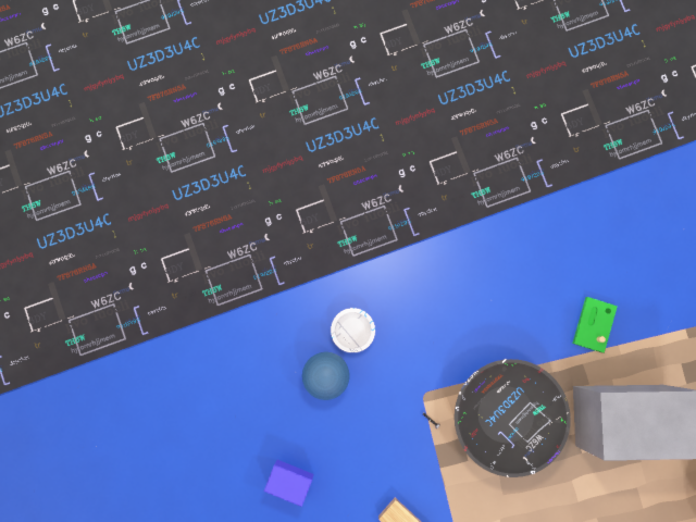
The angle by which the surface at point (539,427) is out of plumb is 49 degrees.
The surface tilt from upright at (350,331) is 90 degrees.
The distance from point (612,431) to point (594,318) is 15.7 cm.
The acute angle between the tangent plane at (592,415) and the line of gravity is 0 degrees.
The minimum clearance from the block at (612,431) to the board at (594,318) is 4.0 cm.
